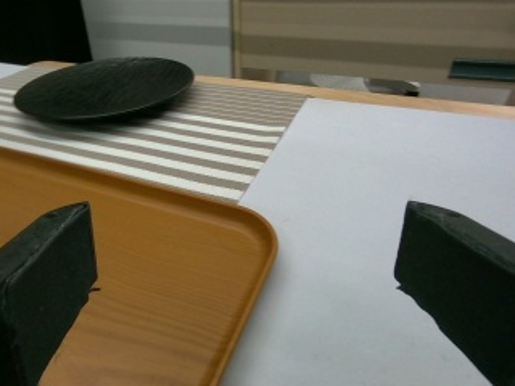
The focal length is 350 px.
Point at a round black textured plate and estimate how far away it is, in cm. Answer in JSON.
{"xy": [110, 87], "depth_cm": 43.8}
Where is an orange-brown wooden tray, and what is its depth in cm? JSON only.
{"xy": [185, 246], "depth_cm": 21.3}
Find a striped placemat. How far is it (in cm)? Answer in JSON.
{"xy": [197, 148], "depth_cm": 31.8}
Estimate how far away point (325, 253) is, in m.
0.207
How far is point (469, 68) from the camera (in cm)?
115.3
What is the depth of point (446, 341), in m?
0.159
